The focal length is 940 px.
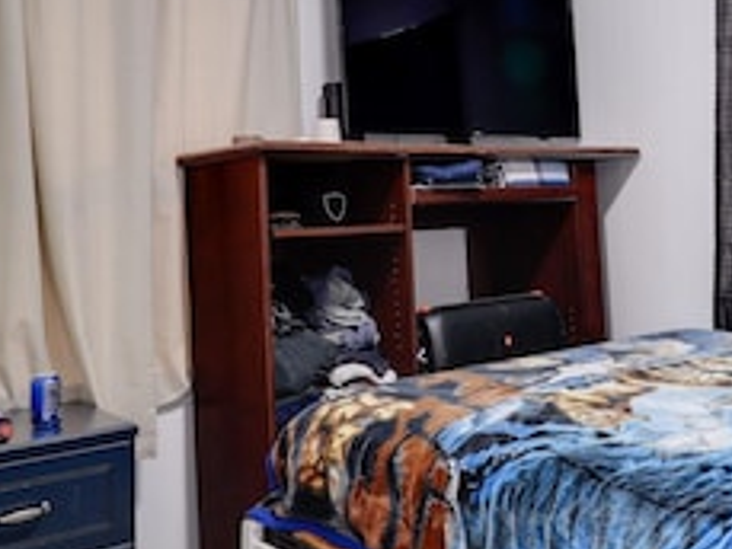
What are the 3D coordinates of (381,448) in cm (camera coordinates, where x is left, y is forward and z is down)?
(-5, 212, 37)

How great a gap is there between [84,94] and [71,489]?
111cm

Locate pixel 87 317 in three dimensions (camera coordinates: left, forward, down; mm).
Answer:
(763, 2942, 113)

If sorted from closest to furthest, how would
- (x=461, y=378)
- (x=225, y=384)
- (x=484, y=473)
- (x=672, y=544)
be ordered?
(x=672, y=544) → (x=484, y=473) → (x=461, y=378) → (x=225, y=384)

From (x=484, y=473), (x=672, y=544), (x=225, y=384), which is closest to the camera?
(x=672, y=544)

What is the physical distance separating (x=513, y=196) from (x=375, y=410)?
1.36 metres

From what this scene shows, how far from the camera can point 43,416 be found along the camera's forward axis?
2.72 meters

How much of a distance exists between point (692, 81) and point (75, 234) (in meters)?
2.21

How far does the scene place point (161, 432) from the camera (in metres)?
3.15

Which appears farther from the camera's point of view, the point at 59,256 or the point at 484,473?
the point at 59,256

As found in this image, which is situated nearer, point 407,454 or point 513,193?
point 407,454

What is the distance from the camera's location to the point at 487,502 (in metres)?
1.79

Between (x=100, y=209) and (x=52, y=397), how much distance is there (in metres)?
0.55

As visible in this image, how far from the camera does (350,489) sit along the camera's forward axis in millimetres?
2170

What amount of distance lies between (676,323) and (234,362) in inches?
67.6

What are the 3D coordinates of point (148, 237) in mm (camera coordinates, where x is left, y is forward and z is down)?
(619, 3009, -119)

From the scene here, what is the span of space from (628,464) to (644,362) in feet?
3.25

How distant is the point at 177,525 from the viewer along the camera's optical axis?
3193 millimetres

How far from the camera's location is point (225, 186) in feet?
9.55

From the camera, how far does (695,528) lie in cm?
143

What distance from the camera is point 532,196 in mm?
3450

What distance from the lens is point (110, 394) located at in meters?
2.96

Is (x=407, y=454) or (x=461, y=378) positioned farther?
(x=461, y=378)
